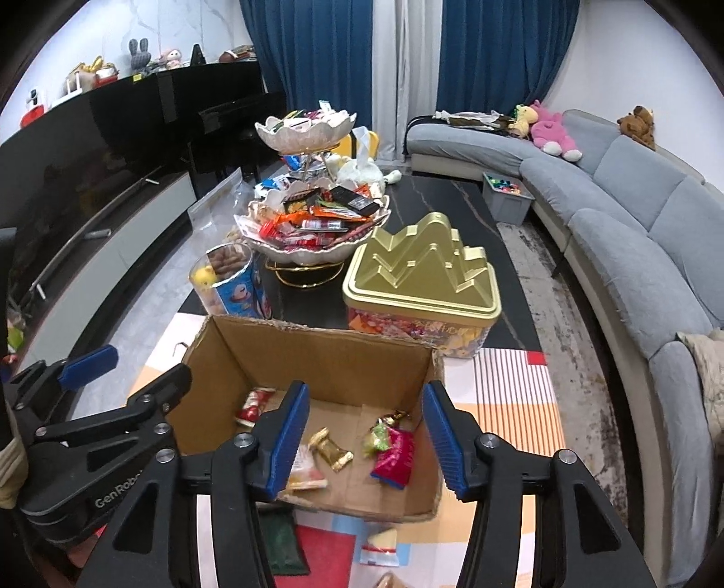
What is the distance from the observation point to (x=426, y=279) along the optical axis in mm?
329

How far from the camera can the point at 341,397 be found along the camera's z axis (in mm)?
335

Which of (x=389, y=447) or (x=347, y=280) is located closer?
(x=389, y=447)

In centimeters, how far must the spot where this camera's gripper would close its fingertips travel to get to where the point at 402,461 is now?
18.8

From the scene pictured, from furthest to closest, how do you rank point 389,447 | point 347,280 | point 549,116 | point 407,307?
point 549,116 > point 347,280 > point 407,307 > point 389,447

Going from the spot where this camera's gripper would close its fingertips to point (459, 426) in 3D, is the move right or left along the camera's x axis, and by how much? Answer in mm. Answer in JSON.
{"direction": "right", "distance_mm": 32}

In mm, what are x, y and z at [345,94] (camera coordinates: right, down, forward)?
(-180, -1857, 1855)

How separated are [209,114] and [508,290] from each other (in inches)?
66.85

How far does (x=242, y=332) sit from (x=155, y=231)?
137.8cm

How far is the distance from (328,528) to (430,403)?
25.9 cm

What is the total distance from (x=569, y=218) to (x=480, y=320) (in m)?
1.043

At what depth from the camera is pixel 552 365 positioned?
829mm

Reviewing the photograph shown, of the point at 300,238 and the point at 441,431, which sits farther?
the point at 300,238

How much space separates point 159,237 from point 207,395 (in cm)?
141.3

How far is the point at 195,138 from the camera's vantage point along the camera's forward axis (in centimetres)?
114.9

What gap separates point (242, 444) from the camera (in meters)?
0.076

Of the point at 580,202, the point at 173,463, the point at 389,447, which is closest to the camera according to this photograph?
the point at 173,463

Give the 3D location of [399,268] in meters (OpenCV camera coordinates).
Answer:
(0.042, -0.053, 0.341)

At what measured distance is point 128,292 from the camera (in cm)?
106.5

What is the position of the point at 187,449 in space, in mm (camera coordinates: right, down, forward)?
(-182, 141, 217)

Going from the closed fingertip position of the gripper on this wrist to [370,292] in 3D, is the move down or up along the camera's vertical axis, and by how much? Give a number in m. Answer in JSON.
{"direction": "up", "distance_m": 0.060}

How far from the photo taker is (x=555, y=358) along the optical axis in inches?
33.39

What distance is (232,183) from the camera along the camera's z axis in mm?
517

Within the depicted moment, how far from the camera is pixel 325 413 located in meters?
0.341

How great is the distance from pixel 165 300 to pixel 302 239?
1.079 meters

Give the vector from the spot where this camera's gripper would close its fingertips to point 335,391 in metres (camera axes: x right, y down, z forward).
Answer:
(-0.037, 0.060, 0.198)

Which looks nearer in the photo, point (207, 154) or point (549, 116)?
point (207, 154)
